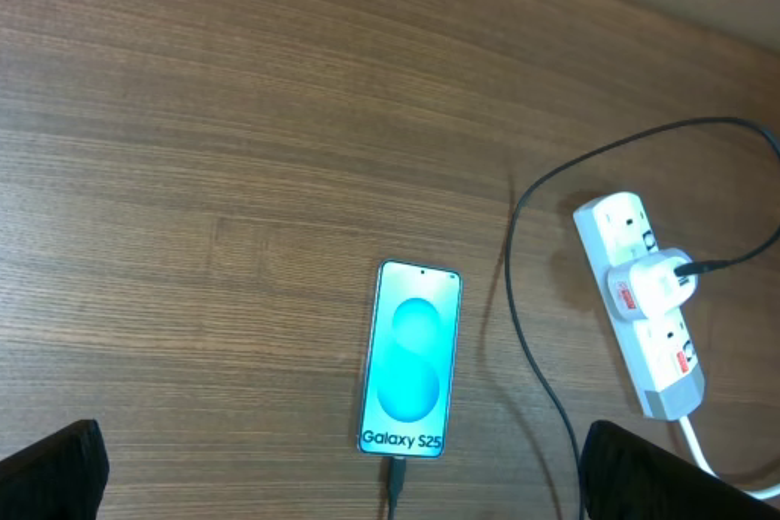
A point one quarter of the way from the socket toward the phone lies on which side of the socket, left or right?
Left.
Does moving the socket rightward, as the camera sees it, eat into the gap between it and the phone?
No.
